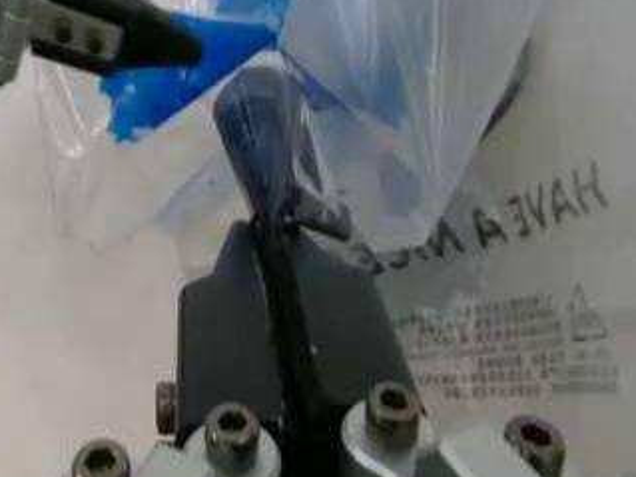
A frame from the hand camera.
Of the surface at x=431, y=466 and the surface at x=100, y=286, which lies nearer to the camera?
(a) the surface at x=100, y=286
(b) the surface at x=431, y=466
b
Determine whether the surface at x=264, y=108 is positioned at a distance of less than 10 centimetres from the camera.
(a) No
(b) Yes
a
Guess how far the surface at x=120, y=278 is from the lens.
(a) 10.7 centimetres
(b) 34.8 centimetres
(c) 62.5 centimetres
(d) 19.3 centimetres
c
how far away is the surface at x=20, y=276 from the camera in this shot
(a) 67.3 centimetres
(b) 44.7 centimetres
a
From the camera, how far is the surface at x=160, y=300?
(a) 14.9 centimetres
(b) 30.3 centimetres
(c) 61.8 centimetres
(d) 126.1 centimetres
c
